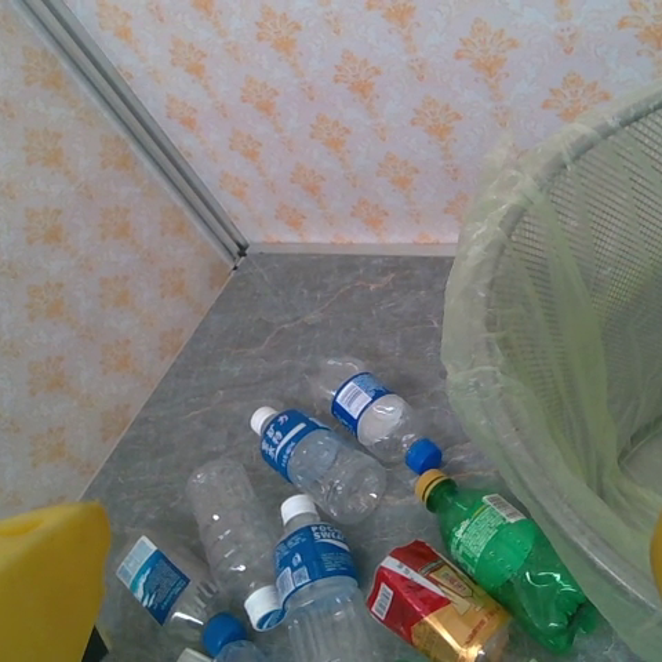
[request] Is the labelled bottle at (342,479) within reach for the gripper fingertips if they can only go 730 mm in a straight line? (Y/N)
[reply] Y
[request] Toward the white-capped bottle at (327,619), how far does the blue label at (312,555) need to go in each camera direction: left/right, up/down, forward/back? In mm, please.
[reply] right 14 mm; down 38 mm; back 25 mm
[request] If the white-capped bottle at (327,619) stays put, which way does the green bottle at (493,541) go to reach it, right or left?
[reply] left
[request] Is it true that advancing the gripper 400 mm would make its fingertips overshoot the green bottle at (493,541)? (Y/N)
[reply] Y
